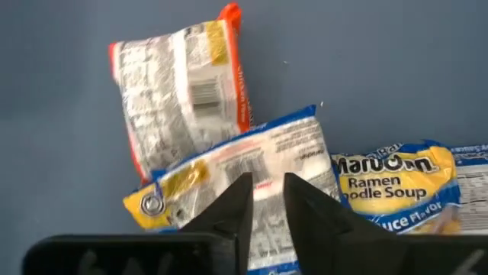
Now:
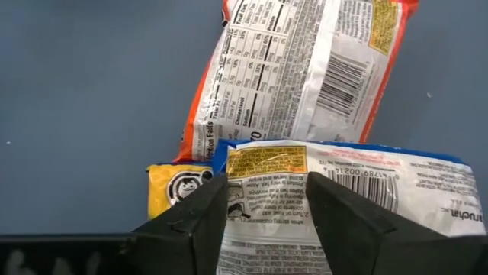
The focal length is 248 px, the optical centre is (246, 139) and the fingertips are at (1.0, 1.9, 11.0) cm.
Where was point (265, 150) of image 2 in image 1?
[180, 173]
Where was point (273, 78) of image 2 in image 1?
[163, 116]
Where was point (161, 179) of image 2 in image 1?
[133, 206]
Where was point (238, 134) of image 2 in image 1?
[163, 156]
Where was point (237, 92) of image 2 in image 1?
[149, 133]
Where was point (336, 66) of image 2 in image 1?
[197, 90]
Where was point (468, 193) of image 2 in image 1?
[310, 139]
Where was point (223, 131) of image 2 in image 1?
[154, 158]
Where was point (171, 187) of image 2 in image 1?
[142, 207]
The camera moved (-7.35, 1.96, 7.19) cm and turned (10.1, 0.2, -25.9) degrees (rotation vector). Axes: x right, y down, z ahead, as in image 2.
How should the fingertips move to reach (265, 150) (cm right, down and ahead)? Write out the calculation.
Same point in image 1: (180, 173)
Lens distortion: small
Without the rotation = (180, 173) rotated by (-10.1, -0.2, 25.9) degrees = (159, 184)
Shift in x = 159 − 265 = -106 px
Pixels from centre = 159 − 246 = -87 px
Depth = (focal length × move right − pixels from centre × move ahead) ÷ shift = (248 × (-7.35) − (-87) × 7.19) ÷ (-106) = (-1822.8 − (-625.53)) ÷ (-106) = -1197.27 ÷ (-106) = 11.3 cm
Right of the camera = (x − centre x) × depth ÷ focal length = (265 − 246) × 11.3 ÷ 248 = 0.9 cm
Down from the camera = (y − centre y) × depth ÷ focal length = (150 − 139) × 11.3 ÷ 248 = 0.5 cm
From the fingertips = (right, down, depth) − fingertips = (0.9, 0.5, 11.3) − (1.0, 1.9, 11.0) = (-0.1, -1.4, 0.3) cm
If I closed now, would that point be between the fingertips? maybe
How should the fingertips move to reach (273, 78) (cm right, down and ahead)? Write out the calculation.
Same point in image 1: (163, 116)
Lens distortion: small
Without the rotation = (163, 116) rotated by (-10.1, -0.2, 25.9) degrees = (172, 125)
Shift in x = 172 − 273 = -101 px
Pixels from centre = 172 − 246 = -74 px
Depth = (focal length × move right − pixels from centre × move ahead) ÷ shift = (248 × (-7.35) − (-74) × 7.19) ÷ (-101) = (-1822.8 − (-532.06)) ÷ (-101) = -1290.74 ÷ (-101) = 12.8 cm
Right of the camera = (x − centre x) × depth ÷ focal length = (273 − 246) × 12.8 ÷ 248 = 1.4 cm
Down from the camera = (y − centre y) × depth ÷ focal length = (78 − 139) × 12.8 ÷ 248 = -3.1 cm
From the fingertips = (right, down, depth) − fingertips = (1.4, -3.1, 12.8) − (1.0, 1.9, 11.0) = (0.4, -5.0, 1.8) cm
If I closed now, would that point be between the fingertips? no
